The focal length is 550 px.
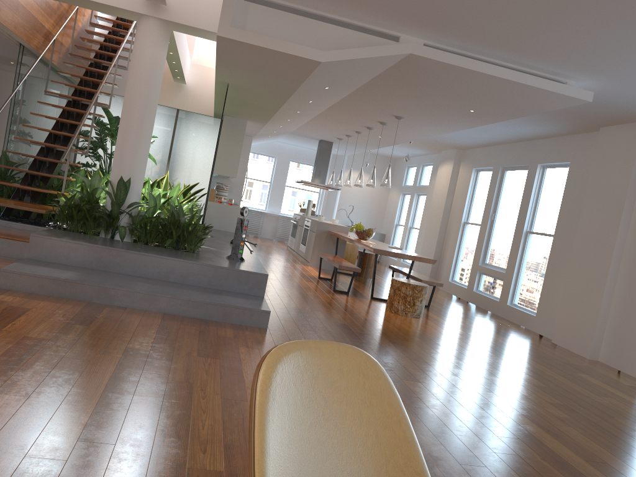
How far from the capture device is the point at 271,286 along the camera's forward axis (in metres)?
6.87

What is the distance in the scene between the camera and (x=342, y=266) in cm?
727

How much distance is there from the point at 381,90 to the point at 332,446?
18.0ft

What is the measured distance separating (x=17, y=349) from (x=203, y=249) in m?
3.12

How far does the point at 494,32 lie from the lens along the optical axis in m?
4.36

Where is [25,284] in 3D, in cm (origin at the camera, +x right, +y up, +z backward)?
(-224, -35, -422)

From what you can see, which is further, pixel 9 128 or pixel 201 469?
pixel 9 128

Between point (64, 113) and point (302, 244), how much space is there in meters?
5.17

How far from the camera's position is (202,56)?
9.66 m

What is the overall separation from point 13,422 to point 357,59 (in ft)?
12.1

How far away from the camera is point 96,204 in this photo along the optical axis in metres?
5.30

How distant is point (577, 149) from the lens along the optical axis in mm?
7264

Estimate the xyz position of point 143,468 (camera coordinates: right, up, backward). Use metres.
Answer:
(-0.65, -0.86, -2.05)

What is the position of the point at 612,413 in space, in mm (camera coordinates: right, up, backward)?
(2211, -1312, -4133)

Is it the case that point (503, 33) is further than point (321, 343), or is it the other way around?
point (503, 33)

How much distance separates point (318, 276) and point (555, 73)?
459 centimetres

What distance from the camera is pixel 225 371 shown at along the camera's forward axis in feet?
10.9

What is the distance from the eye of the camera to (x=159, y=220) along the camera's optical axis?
5.75m

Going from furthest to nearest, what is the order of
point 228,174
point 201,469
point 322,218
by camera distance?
point 322,218 → point 228,174 → point 201,469

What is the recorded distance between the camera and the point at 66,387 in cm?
264

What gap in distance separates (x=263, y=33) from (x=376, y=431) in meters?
3.91

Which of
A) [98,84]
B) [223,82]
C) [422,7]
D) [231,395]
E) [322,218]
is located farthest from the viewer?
[322,218]
